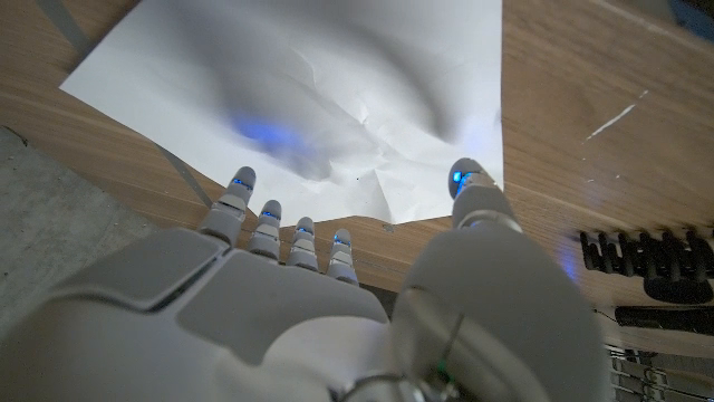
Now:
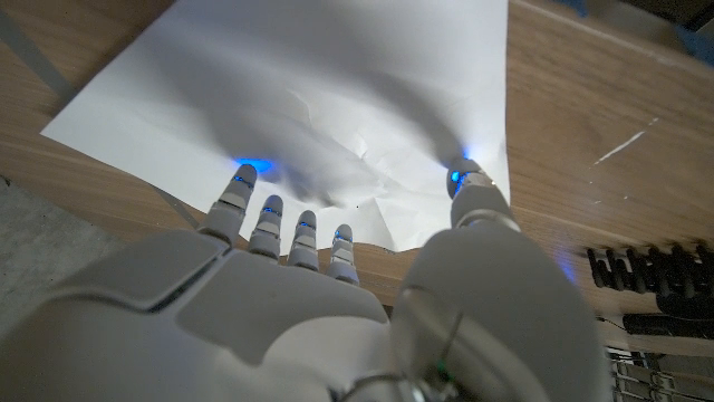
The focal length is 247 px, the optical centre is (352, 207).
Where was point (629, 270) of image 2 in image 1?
[620, 255]
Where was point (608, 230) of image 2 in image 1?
[600, 212]
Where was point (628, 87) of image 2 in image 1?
[619, 57]
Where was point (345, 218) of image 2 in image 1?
[345, 190]
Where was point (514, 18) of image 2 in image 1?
out of view
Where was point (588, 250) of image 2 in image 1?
[581, 234]
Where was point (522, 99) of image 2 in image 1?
[518, 67]
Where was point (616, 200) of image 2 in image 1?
[608, 179]
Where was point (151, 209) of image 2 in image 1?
[160, 176]
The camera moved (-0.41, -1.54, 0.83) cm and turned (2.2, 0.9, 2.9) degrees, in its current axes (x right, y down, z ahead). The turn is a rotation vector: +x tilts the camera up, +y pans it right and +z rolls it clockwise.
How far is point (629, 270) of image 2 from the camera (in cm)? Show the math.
Same point in image 1: (620, 255)
Lens distortion: small
With the camera's turn undone = (620, 255) rotated by (-2.2, -0.9, -2.9) degrees = (616, 251)
Shift in y = 251 − 270 = -19 px
Pixels from centre = 251 − 207 = 44 px
Depth = (focal length × move down − pixels from centre × move ahead) ÷ shift = (247 × (-1.54) − 44 × 0.83) ÷ (-19) = (-380.38 − 36.52) ÷ (-19) = -416.9 ÷ (-19) = 21.9 cm
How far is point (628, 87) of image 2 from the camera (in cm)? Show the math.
Same point in image 1: (619, 57)
Lens distortion: small, but non-square pixels can throw off triangulation
Depth ≈ 10.2 cm
